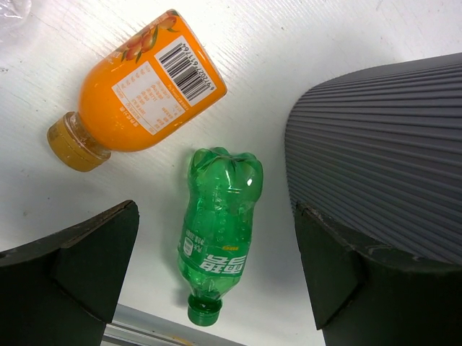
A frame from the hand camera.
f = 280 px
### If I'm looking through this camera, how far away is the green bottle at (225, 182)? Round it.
Approximately 21 cm

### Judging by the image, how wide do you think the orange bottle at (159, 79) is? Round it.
Approximately 6 cm

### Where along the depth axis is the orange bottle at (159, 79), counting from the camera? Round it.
Approximately 16 cm

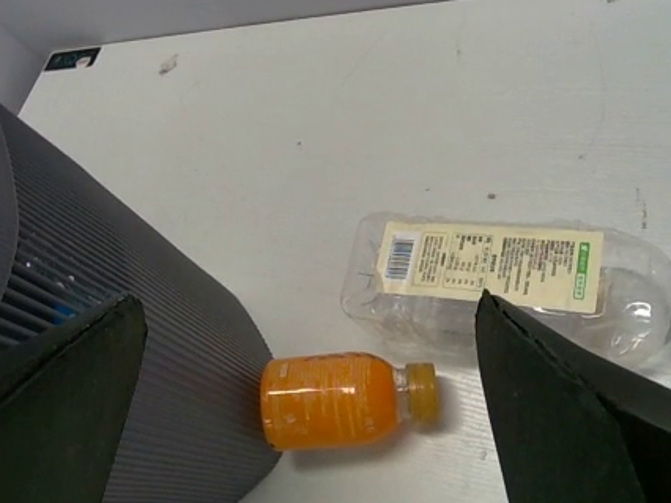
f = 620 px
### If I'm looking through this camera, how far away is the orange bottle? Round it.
Approximately 40 cm

